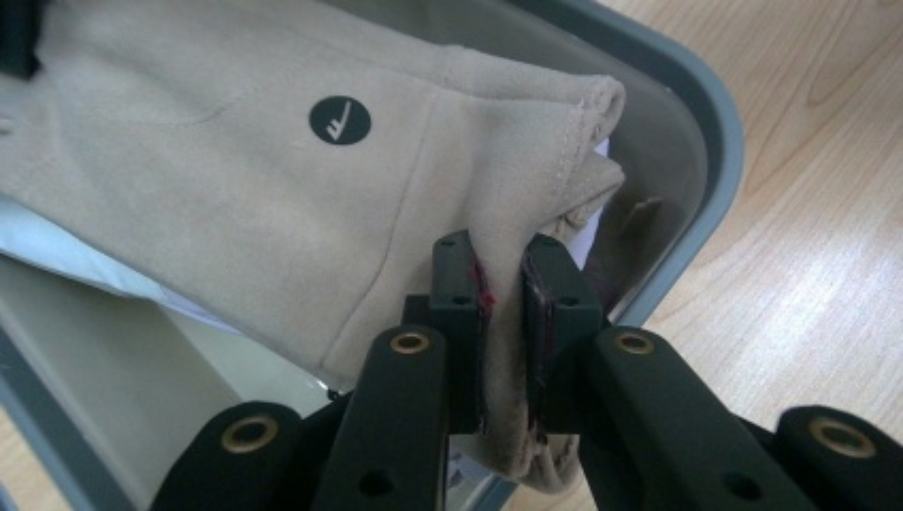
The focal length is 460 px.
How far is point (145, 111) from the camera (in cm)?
13.7
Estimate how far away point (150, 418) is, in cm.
16.2
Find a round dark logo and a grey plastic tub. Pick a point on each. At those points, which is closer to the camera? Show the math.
Round dark logo: pixel (339, 116), depth ≈ 13.2 cm
Grey plastic tub: pixel (120, 373), depth ≈ 17.1 cm
Compare the depths: 13.2 < 17.1
Closer to the camera: round dark logo
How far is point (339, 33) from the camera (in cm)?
14.5
